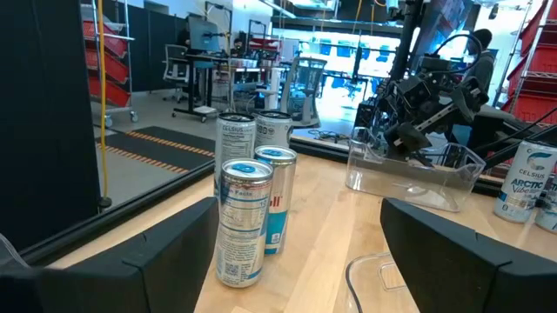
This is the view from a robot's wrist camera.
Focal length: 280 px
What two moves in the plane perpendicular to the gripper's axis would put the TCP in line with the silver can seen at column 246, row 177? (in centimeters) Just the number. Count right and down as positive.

(-4.3, 5.1)

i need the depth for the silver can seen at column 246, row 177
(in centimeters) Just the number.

26.5

